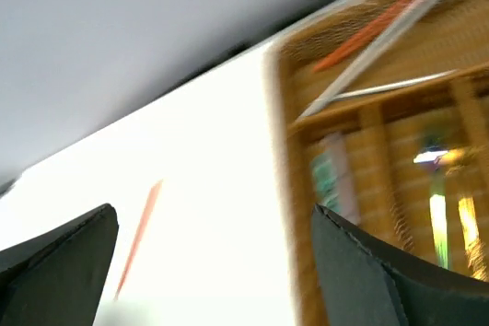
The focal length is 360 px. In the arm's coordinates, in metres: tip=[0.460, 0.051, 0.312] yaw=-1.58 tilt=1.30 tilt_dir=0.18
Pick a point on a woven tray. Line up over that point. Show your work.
Woven tray: at (469, 33)
Spot straight below the gripper: (374, 271)
Error right in the image ≈ 0.134 m
Error up in the image ≈ 0.248 m
Image right, in the arm's axes = (cos(yaw), sin(yaw)) = (cos(-1.58), sin(-1.58)) = (-0.009, -1.000)
Image up, in the arm's axes = (-sin(yaw), cos(yaw)) = (1.000, -0.009)
Move = error right × image right + error up × image up = 0.134 × (-0.009, -1.000) + 0.248 × (1.000, -0.009) = (0.247, -0.136) m
Target = tip + move = (0.460, 0.051) + (0.247, -0.136) = (0.707, -0.085) m
Length of the move = √(0.247² + (-0.136)²) = 0.282 m
Already lined up (within 0.02 m)? 0.282 ≥ 0.02, so no
